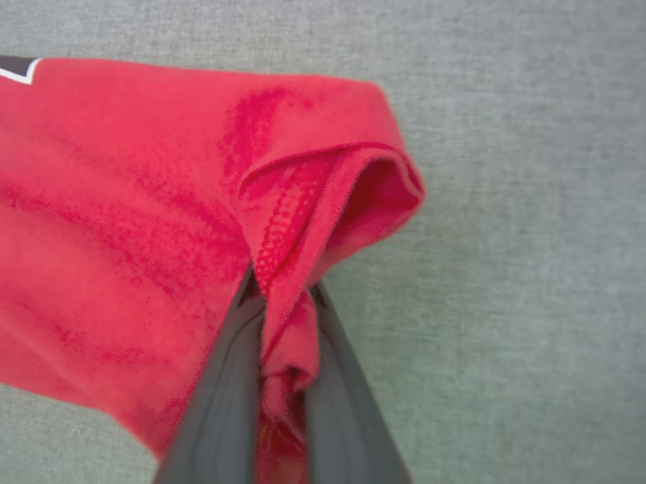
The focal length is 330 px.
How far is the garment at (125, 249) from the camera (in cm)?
12.2
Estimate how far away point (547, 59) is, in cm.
10.1
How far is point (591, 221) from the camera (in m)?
0.097
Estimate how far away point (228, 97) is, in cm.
10.4
